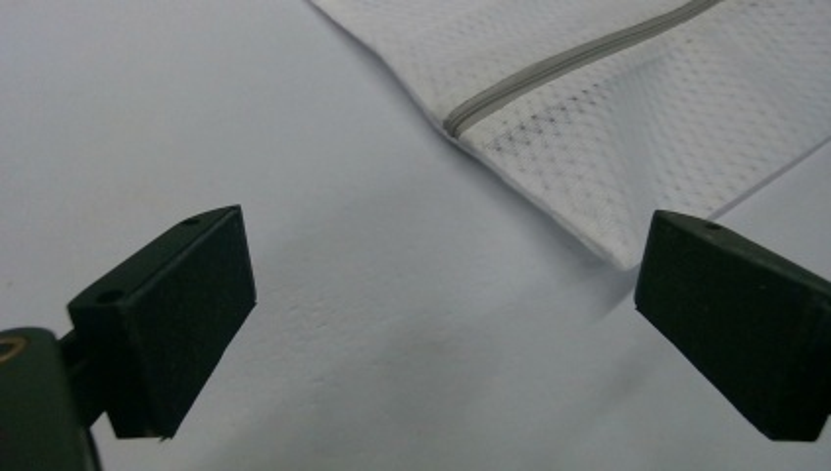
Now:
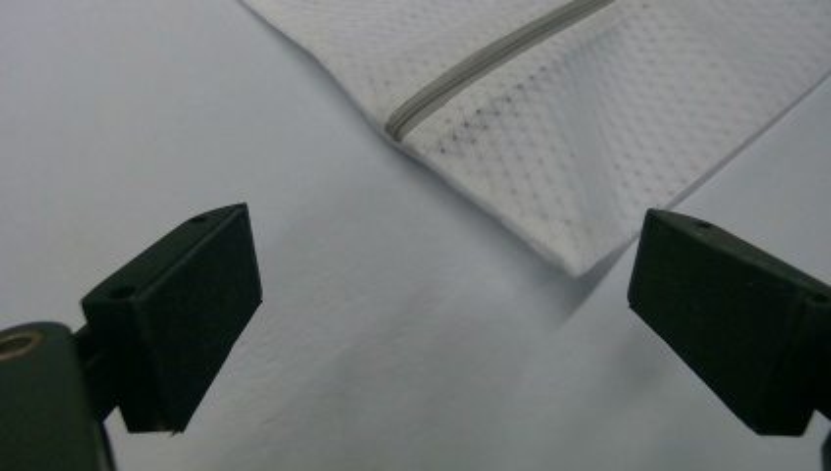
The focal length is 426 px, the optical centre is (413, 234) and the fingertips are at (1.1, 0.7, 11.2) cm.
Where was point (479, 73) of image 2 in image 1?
[535, 83]
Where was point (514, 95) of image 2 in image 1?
[568, 105]
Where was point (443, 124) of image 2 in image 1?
[500, 125]
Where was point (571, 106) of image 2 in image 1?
[620, 121]
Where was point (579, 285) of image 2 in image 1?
[624, 279]
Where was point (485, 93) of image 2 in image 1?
[540, 101]
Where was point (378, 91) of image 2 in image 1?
[439, 90]
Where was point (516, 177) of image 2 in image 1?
[569, 178]
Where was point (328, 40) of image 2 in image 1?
[391, 40]
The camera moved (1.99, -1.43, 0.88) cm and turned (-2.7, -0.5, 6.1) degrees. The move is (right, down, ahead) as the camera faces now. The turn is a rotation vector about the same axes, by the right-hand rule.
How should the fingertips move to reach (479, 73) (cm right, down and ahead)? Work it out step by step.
In image 1: (535, 83)
Lens distortion: small
With the camera's turn undone = (535, 83) rotated by (2.7, 0.5, -6.1) degrees = (523, 47)
Parallax in x = 523 − 479 = 44 px
Pixels from centre = 523 − 413 = 110 px
Depth = (focal length × move right − pixels from centre × move ahead) ÷ parallax = (426 × 1.99 − 110 × 0.88) ÷ 44 = (847.74 − 96.8) ÷ 44 = 750.94 ÷ 44 = 17.1 cm
Right of the camera = (x − centre x) × depth ÷ focal length = (479 − 413) × 17.1 ÷ 426 = 2.6 cm
Down from the camera = (y − centre y) × depth ÷ focal length = (73 − 234) × 17.1 ÷ 426 = -6.5 cm
Offset = (right, down, depth) − fingertips = (2.6, -6.5, 17.1) − (1.1, 0.7, 11.2) = (1.5, -7.2, 5.9) cm
Is that point where the fingertips would close? no
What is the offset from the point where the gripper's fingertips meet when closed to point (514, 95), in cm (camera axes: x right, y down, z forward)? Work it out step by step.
In image 1: (568, 105)
Lens distortion: small
With the camera's turn undone = (568, 105) rotated by (2.7, 0.5, -6.1) degrees = (559, 66)
Parallax in x = 559 − 514 = 45 px
Pixels from centre = 559 − 413 = 146 px
Depth = (focal length × move right − pixels from centre × move ahead) ÷ parallax = (426 × 1.99 − 146 × 0.88) ÷ 45 = (847.74 − 128.48) ÷ 45 = 719.26 ÷ 45 = 16.0 cm
Right of the camera = (x − centre x) × depth ÷ focal length = (514 − 413) × 16.0 ÷ 426 = 3.8 cm
Down from the camera = (y − centre y) × depth ÷ focal length = (95 − 234) × 16.0 ÷ 426 = -5.2 cm
Offset = (right, down, depth) − fingertips = (3.8, -5.2, 16.0) − (1.1, 0.7, 11.2) = (2.7, -5.9, 4.8) cm
Is that point where the fingertips would close? no
